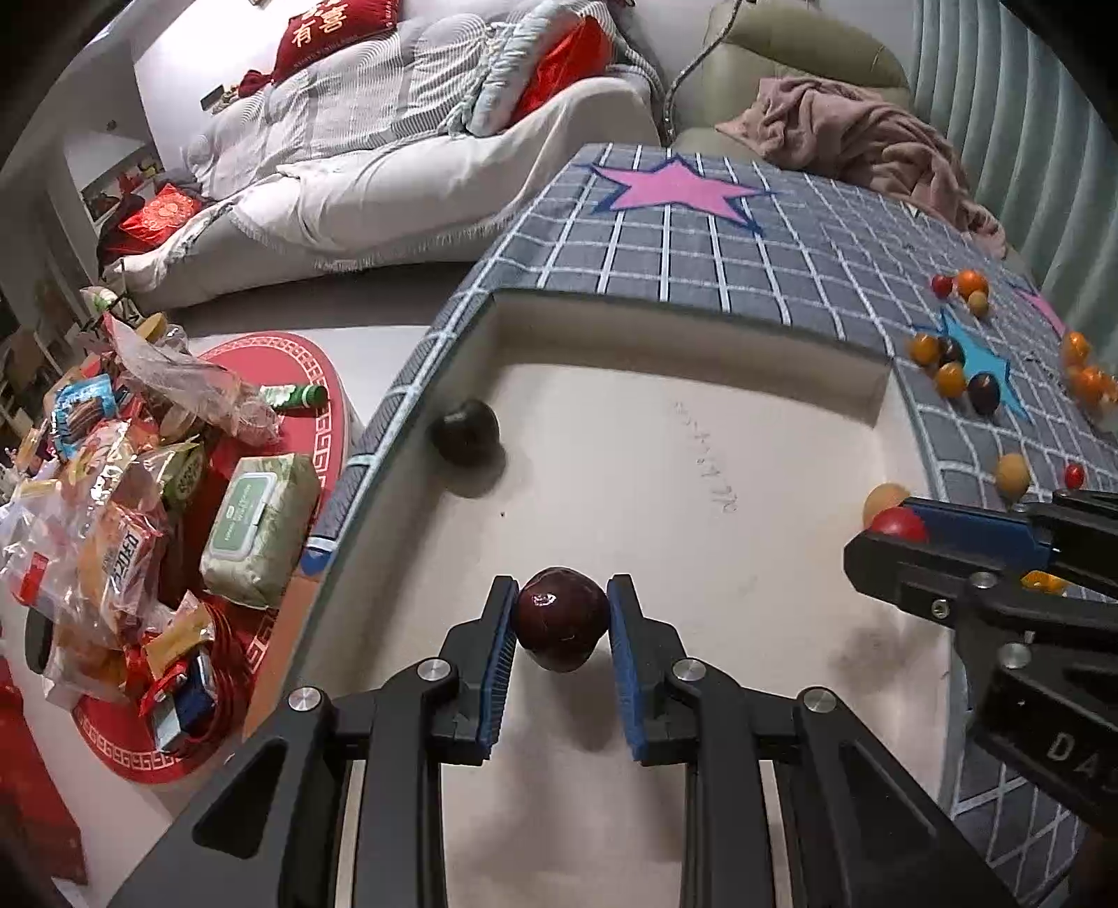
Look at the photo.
To fit around the dark fruit at x=560, y=616, the fingers should spread 2.4 centimetres.
Along the camera's viewing axis, the tan round fruit at x=887, y=496 is 13.3 centimetres out.
